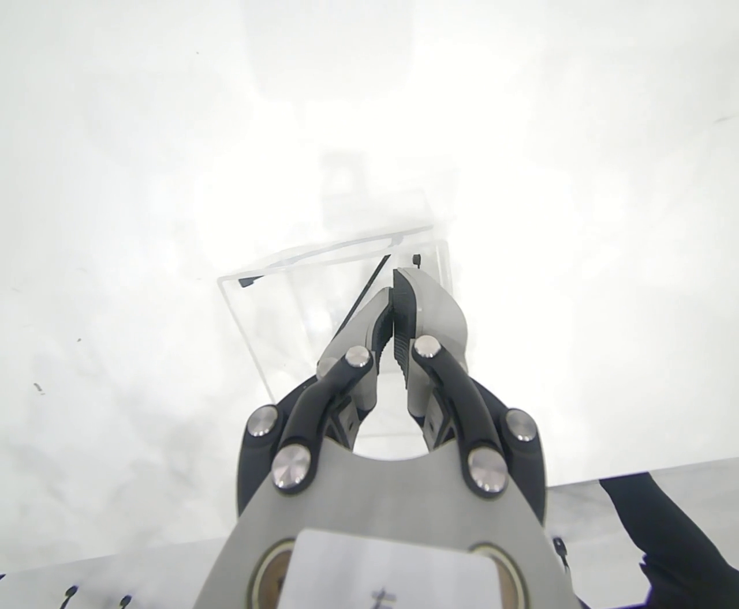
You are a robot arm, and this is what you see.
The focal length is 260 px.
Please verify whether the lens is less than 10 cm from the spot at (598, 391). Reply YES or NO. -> NO
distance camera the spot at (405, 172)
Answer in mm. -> 121 mm
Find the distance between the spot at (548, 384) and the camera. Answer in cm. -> 15.6 cm
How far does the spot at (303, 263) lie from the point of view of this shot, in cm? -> 14.3 cm
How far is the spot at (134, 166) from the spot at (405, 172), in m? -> 0.139 m
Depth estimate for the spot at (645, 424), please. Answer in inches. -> 6.3 in
